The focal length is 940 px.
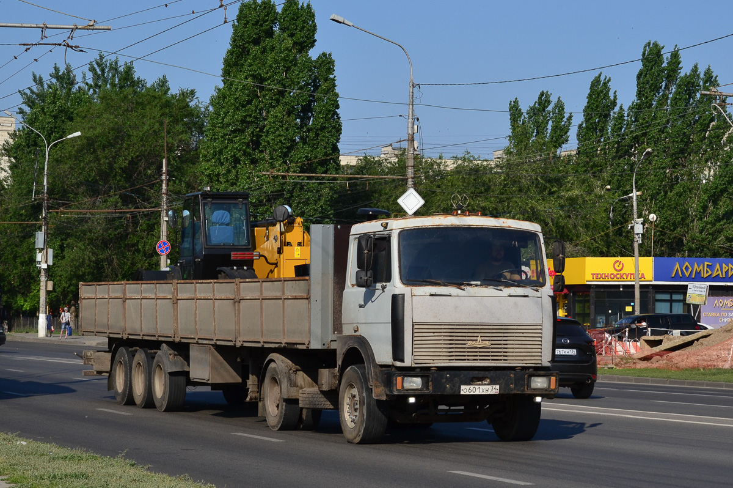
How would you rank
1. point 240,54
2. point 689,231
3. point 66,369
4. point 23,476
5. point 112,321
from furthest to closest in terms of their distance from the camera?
1. point 689,231
2. point 240,54
3. point 66,369
4. point 112,321
5. point 23,476

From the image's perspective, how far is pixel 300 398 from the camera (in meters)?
12.1

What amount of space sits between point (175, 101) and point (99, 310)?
50426mm

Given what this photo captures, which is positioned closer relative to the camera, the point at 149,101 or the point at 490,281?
the point at 490,281

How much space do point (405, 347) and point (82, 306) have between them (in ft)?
36.8

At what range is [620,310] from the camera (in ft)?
167

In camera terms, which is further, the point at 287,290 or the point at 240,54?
the point at 240,54

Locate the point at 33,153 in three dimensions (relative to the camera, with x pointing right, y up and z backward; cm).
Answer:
(-2489, 678, -7012)

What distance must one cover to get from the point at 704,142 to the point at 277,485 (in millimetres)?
57410

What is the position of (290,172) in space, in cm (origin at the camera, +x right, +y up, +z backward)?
(-415, 392, -5125)

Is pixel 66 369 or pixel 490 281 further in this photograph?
pixel 66 369

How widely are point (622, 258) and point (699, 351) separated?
2177cm

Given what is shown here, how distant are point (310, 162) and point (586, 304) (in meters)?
17.2

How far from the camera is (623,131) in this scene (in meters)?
62.4

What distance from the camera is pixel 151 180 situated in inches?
2512

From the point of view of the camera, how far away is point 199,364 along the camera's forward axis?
1460 centimetres

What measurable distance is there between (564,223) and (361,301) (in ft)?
164

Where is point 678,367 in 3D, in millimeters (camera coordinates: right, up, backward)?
(9674, -3837, -29125)

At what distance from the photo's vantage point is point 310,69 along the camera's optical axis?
52094mm

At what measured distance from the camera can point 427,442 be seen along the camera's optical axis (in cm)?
1175

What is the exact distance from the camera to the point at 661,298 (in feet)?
169

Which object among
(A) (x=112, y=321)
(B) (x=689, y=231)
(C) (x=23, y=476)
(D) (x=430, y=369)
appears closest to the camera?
(C) (x=23, y=476)

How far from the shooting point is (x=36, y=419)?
14375mm
